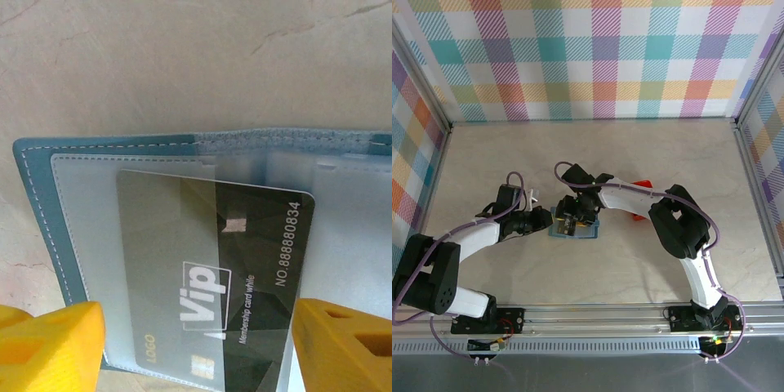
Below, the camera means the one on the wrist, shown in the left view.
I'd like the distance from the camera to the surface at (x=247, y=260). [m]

About 0.090 metres.

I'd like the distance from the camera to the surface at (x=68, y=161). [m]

About 0.092 metres.

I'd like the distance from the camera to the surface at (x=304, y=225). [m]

About 0.082 metres.

